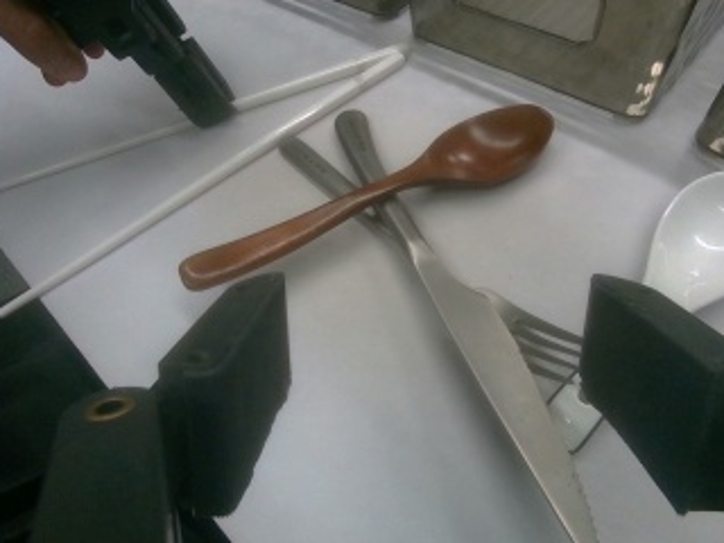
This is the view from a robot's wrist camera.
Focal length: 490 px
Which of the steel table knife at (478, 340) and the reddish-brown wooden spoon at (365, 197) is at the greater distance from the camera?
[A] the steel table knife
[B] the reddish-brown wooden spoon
B
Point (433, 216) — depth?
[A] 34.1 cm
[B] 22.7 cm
B
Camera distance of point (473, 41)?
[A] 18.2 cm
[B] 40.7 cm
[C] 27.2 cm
C
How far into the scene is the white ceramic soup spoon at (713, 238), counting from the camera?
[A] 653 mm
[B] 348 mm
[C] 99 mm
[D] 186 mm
D
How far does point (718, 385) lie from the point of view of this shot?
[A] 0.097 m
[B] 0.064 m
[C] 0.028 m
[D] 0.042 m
B
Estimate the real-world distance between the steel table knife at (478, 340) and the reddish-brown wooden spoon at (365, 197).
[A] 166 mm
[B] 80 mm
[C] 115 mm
B
